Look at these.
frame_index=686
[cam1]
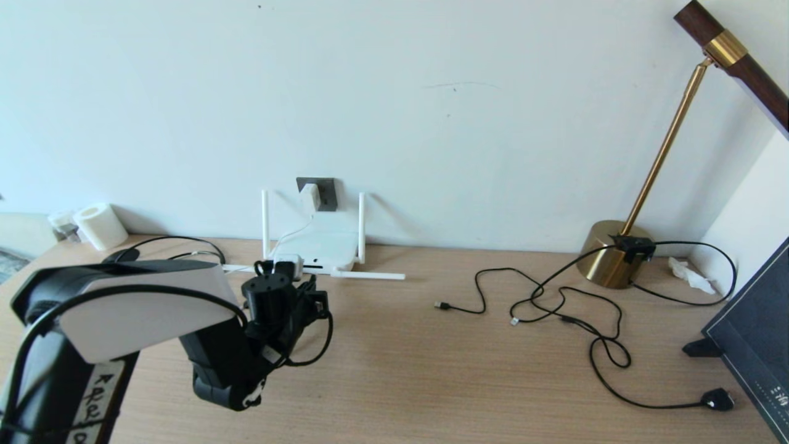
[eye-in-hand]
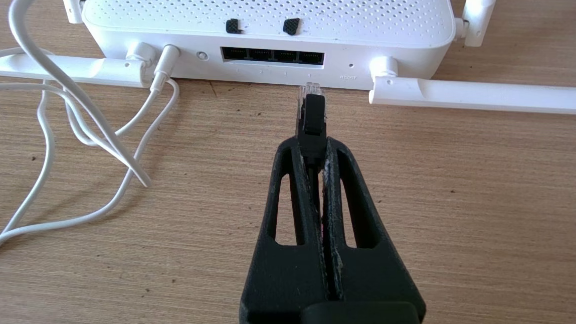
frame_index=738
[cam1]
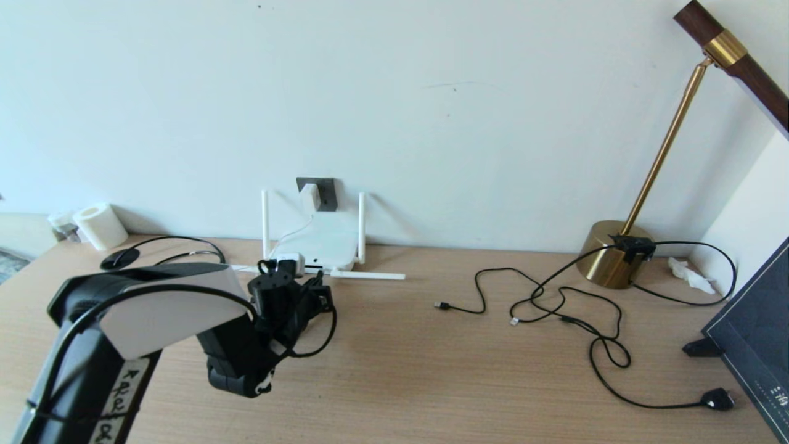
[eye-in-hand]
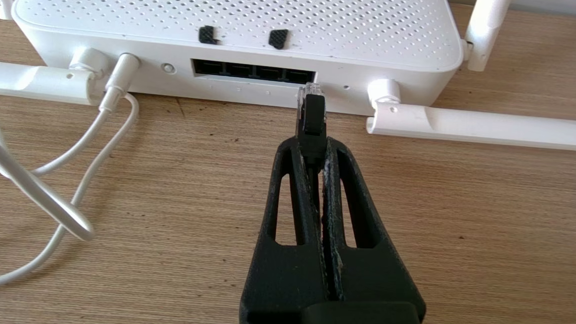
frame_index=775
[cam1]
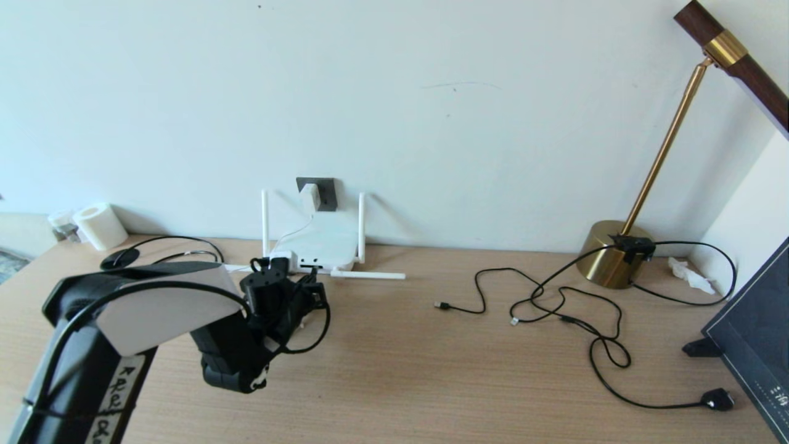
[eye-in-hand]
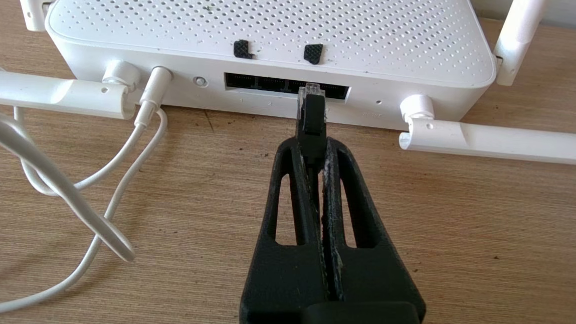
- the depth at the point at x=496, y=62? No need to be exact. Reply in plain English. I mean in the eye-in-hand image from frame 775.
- Roughly 164mm.
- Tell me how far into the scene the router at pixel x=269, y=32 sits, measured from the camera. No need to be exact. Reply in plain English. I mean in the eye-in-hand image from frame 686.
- Its depth is about 164mm.
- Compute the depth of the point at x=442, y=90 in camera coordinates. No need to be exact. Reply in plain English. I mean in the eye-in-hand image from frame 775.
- 140mm or so.
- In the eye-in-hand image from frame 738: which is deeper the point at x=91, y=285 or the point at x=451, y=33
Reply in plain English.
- The farther one is the point at x=451, y=33.
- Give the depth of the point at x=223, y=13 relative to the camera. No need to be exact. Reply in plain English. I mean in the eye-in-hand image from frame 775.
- 145mm.
